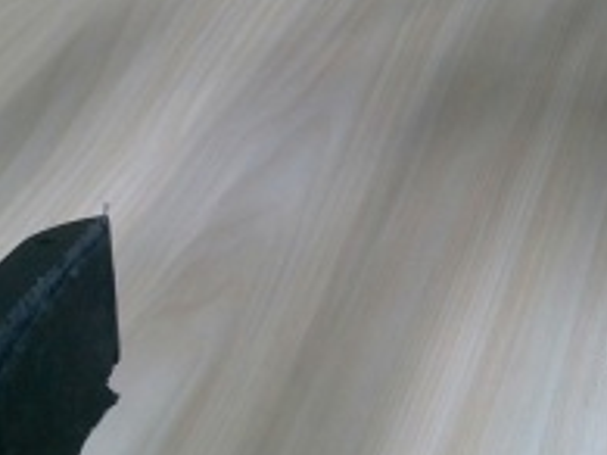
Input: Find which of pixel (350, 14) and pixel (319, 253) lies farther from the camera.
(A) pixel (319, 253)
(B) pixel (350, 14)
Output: B
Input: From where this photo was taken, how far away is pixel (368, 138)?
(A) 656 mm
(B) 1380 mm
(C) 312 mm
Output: C
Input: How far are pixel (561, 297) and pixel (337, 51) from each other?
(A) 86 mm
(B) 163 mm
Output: B
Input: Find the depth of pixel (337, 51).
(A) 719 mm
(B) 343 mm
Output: B
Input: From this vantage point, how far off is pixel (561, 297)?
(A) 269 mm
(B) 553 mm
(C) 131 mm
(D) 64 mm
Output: A
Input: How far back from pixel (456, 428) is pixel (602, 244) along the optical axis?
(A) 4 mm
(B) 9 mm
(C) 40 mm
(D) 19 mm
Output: C
